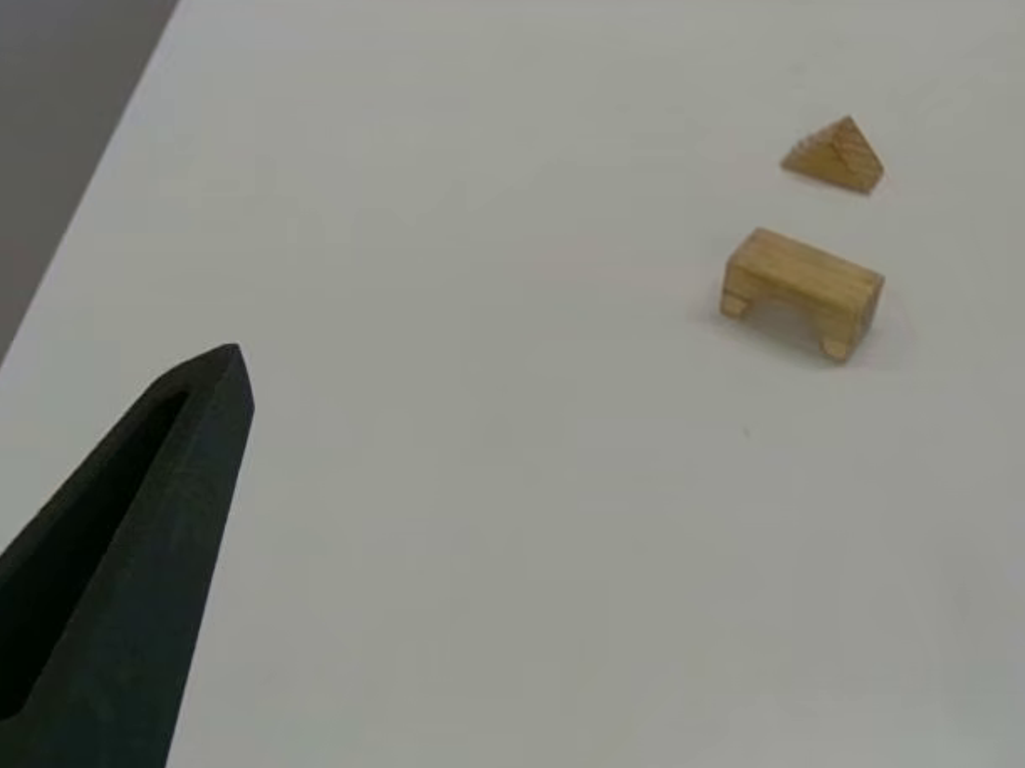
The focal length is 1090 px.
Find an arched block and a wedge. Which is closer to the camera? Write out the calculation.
Arched block: pixel (801, 290), depth ~ 44.7 cm
Wedge: pixel (837, 158), depth ~ 53.2 cm
Depths: 44.7 < 53.2
Closer to the camera: arched block
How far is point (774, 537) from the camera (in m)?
0.401
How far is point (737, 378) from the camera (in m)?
0.453
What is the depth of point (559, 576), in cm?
38.9
